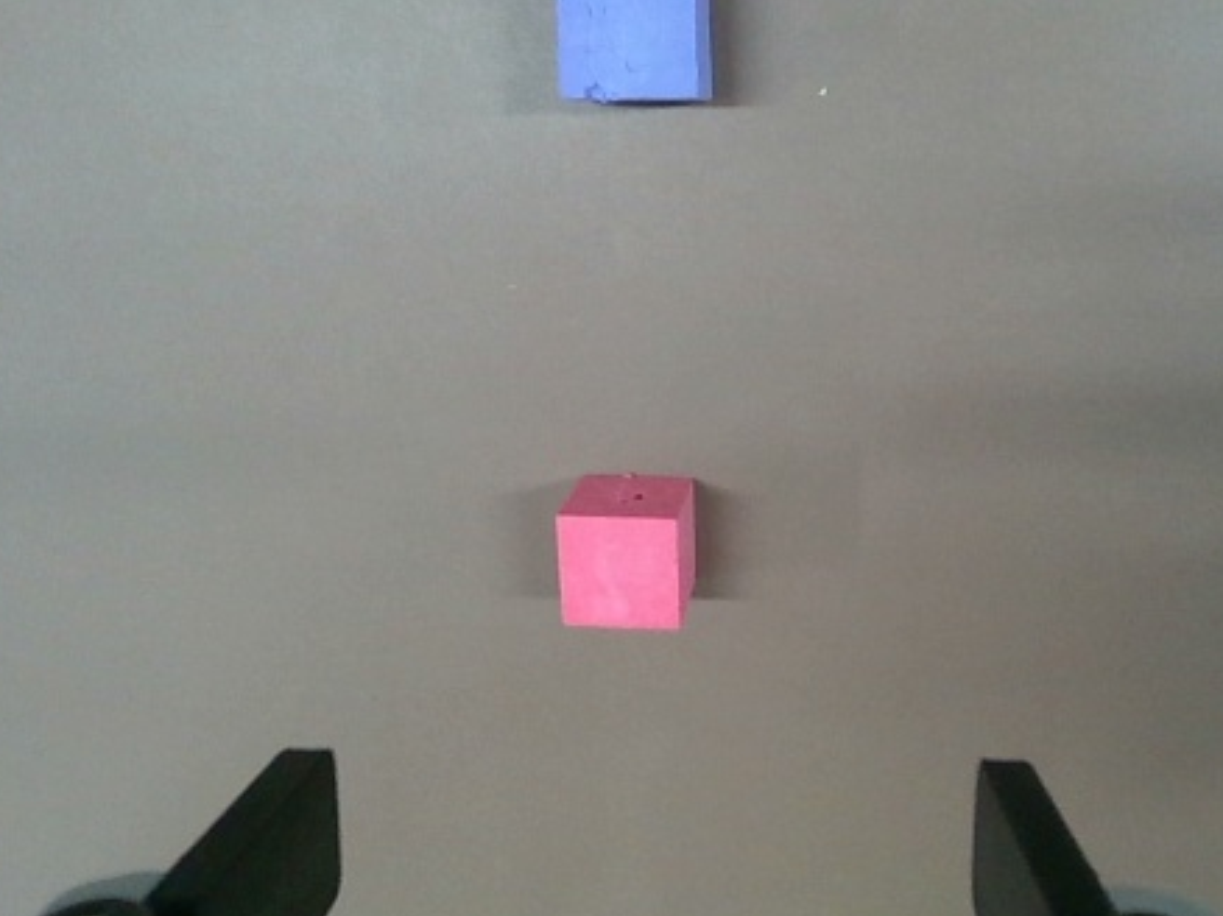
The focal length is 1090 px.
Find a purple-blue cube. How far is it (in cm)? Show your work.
Location: (635, 9)
Edge pixels: (559, 31), (706, 26)
Size in pixels = sqrt((706 - 559)^2 + (31 - 26)^2) = 147 px
Physical size: about 6.4 cm
Distance = focal length * physical size / size in pixels = 1090 * 6.4 / 147 = 47.5 cm
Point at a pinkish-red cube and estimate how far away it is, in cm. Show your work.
Location: (621, 523)
Edge pixels: (625, 476), (625, 626)
Size in pixels = 626 - 476 = 150 px
Physical size: about 7.7 cm
Distance = focal length * physical size / size in pixels = 1090 * 7.7 / 150 = 56.0 cm
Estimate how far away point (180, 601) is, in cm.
62.1
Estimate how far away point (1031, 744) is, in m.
0.595
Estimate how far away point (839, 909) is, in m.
0.636
